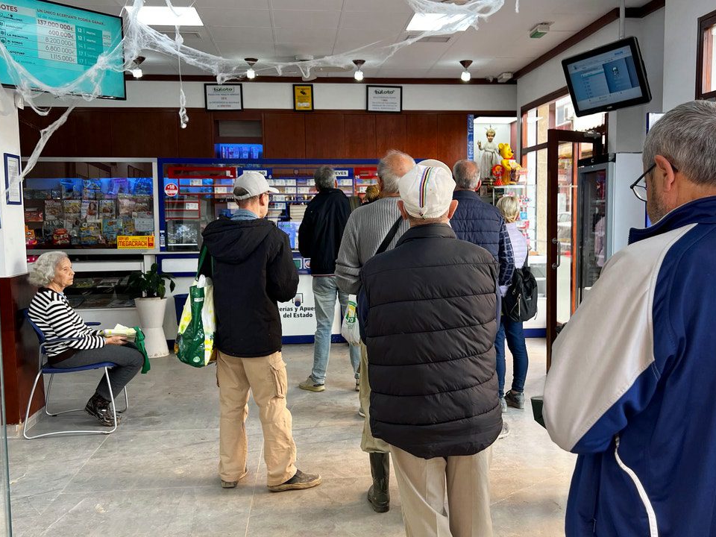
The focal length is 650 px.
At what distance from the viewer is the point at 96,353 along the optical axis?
4.38 m

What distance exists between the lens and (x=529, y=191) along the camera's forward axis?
27.5 feet

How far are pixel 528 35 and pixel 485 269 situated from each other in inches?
203

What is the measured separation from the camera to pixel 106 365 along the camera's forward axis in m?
4.41

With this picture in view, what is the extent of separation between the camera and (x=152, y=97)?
8.36m

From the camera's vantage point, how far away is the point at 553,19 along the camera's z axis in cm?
588

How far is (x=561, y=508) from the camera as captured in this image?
305 cm

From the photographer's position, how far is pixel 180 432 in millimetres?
4275

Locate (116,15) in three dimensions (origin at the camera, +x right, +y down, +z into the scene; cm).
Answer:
(-209, -220, 573)

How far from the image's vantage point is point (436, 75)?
27.8ft

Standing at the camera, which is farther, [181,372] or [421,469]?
[181,372]

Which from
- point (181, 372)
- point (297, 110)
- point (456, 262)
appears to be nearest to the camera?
point (456, 262)

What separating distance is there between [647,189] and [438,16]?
481cm

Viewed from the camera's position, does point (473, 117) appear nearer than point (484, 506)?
No

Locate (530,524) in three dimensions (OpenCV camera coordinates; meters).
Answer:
(0.79, 1.16, 2.90)

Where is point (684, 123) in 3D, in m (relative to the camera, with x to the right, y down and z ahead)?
(0.62, -0.28, 1.21)

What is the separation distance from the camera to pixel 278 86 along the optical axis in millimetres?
8457

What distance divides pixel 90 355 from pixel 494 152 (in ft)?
19.3

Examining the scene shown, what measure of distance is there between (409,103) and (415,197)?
6926 millimetres

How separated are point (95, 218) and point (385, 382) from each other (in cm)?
612

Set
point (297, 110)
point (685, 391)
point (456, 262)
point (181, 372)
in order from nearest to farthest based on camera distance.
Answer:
point (685, 391)
point (456, 262)
point (181, 372)
point (297, 110)

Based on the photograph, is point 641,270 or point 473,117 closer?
point 641,270

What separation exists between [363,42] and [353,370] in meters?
3.57
